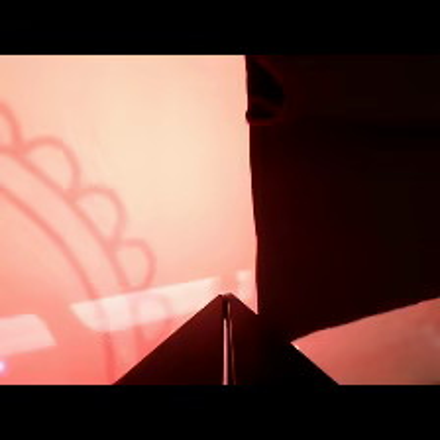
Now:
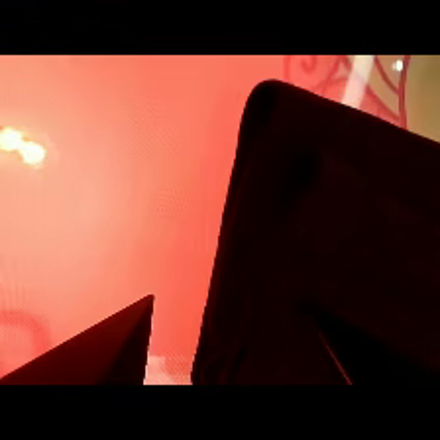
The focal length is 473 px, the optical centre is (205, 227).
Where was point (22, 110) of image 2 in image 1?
out of view
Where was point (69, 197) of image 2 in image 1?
[40, 115]
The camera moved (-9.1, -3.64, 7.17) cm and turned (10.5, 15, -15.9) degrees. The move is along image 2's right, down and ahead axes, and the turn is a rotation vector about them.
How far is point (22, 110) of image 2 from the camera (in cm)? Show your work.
Match in image 1: out of view, so can't triangulate
Depth by eye ≈ 14.8 cm
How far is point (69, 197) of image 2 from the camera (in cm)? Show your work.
Match in image 1: (40, 115)
Lens distortion: small
Without the rotation = (40, 115) rotated by (-10.5, -15, 15.9) degrees = (-75, 132)
Disparity in x = -75 - 69 = -144 px
Pixels from centre = -75 - 205 = -280 px
Depth = (focal length · move right - pixels from centre · move ahead) / disparity = (473 · (-9.1) - (-280) · 7.17) / (-144) = (-4304.3 - (-2007.6)) / (-144) = -2296.7 / (-144) = 15.9 cm
